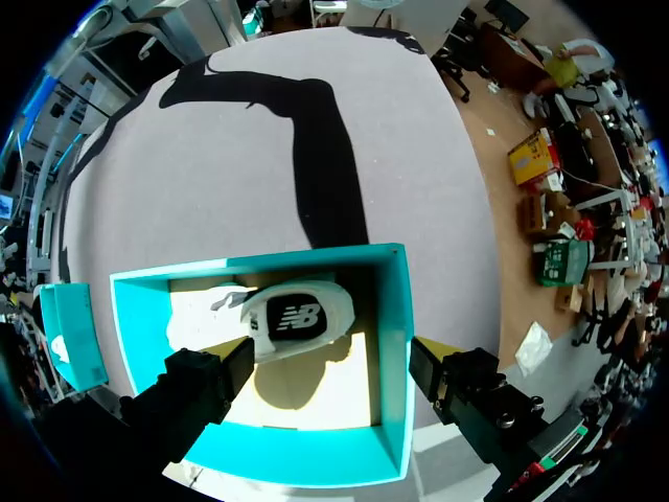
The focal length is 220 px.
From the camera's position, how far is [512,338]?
3.311 feet

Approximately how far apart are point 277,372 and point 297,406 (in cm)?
6.9

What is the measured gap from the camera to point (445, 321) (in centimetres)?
31.2

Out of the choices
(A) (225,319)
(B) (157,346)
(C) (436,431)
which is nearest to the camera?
(A) (225,319)

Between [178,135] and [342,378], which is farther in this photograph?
[178,135]

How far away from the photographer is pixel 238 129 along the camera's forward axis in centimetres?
34.3

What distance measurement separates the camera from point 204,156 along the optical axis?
1.119 feet

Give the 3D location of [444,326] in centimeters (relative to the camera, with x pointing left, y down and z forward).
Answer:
(-18.1, 11.4, 31.2)

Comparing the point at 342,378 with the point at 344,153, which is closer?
the point at 342,378

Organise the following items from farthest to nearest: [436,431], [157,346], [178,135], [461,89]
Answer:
[461,89]
[178,135]
[436,431]
[157,346]

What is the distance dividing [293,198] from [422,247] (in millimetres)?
214

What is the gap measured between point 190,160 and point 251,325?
350mm

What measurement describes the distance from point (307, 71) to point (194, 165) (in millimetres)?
307

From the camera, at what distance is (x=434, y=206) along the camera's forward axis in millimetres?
325

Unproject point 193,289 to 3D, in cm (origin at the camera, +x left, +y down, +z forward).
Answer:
(23.2, 5.5, 31.5)

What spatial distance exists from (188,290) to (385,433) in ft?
1.323

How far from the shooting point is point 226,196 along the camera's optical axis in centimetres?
33.4

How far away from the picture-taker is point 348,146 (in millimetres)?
335

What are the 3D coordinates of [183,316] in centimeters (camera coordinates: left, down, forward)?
(21.2, 8.6, 25.4)

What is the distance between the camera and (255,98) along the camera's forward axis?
1.141 feet

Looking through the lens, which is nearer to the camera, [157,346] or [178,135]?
[157,346]

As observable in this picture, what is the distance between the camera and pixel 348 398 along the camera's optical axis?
0.981 feet

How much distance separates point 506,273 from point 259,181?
139.5 centimetres
